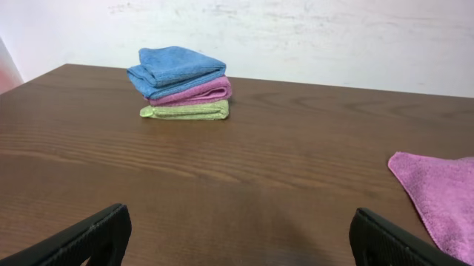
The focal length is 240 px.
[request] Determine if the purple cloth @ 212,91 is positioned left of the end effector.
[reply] Yes.
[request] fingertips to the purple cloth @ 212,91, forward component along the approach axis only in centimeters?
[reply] 37 cm forward.
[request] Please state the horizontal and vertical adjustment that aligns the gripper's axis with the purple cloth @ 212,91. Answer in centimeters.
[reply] 5 cm left / 6 cm down.
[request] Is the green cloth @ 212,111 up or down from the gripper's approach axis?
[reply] Down.
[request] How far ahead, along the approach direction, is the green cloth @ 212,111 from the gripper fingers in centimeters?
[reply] Roughly 33 cm.
